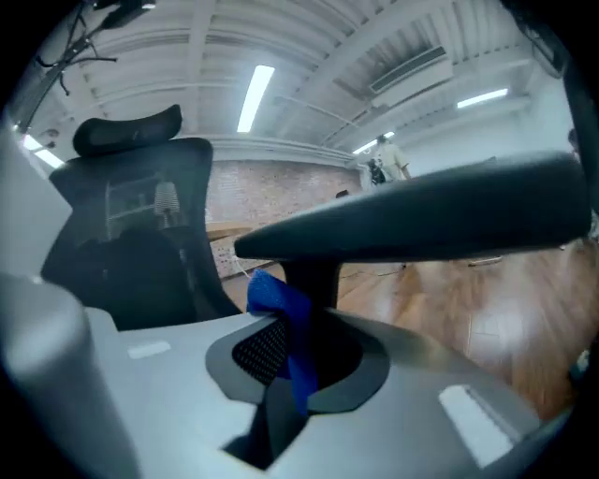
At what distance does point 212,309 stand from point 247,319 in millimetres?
251

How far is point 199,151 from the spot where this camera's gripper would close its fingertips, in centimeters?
45.6

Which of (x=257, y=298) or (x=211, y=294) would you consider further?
(x=211, y=294)

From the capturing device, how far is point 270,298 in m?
0.094

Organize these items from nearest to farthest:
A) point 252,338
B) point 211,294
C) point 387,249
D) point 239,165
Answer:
point 387,249, point 252,338, point 211,294, point 239,165

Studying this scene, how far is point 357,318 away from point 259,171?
348.9 centimetres

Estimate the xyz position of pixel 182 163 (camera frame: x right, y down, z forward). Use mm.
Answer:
(-308, -194, 278)

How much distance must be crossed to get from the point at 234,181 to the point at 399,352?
10.656ft

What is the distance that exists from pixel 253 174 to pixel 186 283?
321.4cm

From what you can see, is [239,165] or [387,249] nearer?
[387,249]

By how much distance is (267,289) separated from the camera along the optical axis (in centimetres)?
9.5

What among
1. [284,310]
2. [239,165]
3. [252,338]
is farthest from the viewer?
[239,165]

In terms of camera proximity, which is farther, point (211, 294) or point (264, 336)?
point (211, 294)

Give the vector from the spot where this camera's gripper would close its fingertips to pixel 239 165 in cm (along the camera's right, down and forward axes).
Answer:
(-134.4, -164.6, 265.3)

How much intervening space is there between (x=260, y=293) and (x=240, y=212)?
9.649 feet

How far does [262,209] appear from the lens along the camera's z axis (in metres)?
3.001

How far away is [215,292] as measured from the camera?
267mm

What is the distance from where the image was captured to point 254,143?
8.834ft

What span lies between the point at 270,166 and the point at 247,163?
0.550m

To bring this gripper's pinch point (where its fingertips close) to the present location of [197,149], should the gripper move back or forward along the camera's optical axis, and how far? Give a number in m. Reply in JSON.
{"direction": "forward", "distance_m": 0.201}

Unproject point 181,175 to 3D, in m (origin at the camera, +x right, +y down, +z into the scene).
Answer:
(-0.297, -0.155, 0.272)

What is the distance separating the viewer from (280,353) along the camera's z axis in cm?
8.2

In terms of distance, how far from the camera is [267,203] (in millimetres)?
3072

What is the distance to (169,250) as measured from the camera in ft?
0.752

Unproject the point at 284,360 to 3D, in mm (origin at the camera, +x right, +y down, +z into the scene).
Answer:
(-12, 92, 85)

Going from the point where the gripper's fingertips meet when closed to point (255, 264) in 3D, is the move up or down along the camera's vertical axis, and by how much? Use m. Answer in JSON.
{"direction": "down", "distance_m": 0.502}

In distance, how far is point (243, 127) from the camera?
1957mm
